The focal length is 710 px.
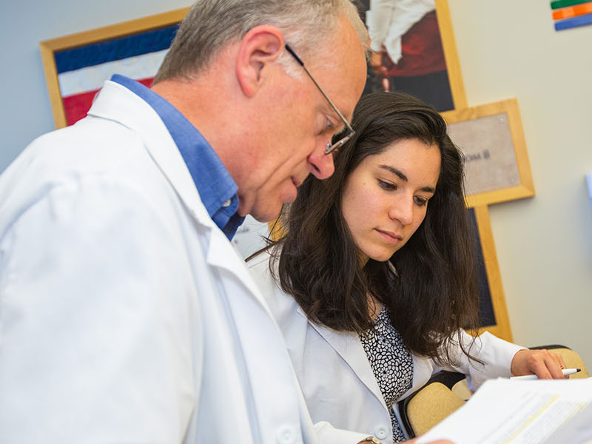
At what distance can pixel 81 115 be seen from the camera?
2.47 meters

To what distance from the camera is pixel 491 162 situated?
2.31m

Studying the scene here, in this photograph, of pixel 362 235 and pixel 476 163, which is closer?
pixel 362 235

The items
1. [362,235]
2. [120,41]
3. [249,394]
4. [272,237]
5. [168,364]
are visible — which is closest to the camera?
[168,364]

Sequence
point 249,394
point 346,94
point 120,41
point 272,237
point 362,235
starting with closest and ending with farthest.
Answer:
point 249,394
point 346,94
point 362,235
point 272,237
point 120,41

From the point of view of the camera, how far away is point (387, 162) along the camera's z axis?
1575 millimetres

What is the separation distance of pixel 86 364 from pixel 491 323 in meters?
1.94

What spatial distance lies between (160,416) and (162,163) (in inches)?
10.7

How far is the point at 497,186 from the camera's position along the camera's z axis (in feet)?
7.57

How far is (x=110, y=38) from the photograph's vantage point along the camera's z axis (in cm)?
247

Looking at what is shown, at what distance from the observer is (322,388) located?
60.4 inches

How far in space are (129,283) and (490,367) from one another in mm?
1399

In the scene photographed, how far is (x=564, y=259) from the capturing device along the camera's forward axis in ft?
7.63

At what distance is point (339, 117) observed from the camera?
0.95 meters

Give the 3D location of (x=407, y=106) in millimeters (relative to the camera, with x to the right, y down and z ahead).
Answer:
(254, -262, 1620)

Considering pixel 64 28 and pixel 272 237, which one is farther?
pixel 64 28

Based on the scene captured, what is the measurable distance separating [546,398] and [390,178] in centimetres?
74

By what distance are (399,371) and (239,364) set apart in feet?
3.21

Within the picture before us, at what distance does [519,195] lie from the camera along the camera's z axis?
2291 mm

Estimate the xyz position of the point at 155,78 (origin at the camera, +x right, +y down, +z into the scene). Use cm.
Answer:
(-19, -19, 96)

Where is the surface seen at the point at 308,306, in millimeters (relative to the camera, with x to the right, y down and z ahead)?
(27, 186, 1564)

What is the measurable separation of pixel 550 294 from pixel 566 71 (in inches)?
28.9

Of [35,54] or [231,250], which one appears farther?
[35,54]
